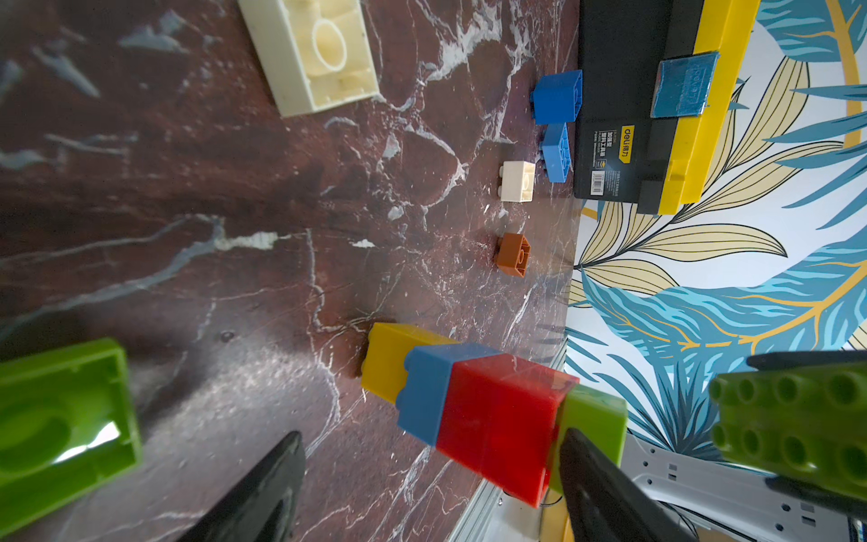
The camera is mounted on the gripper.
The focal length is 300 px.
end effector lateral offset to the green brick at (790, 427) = 12 cm right
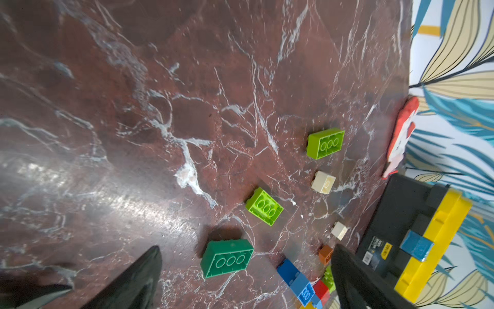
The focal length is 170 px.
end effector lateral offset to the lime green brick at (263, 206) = 2 cm right
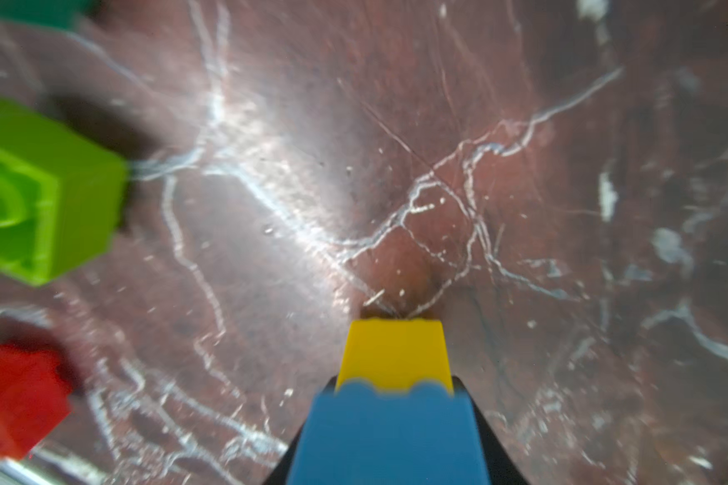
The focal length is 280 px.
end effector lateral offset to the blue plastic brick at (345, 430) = 1 cm left
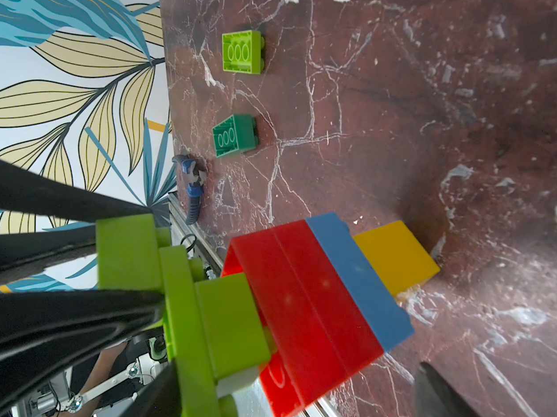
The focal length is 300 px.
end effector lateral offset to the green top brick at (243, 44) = 5 cm left
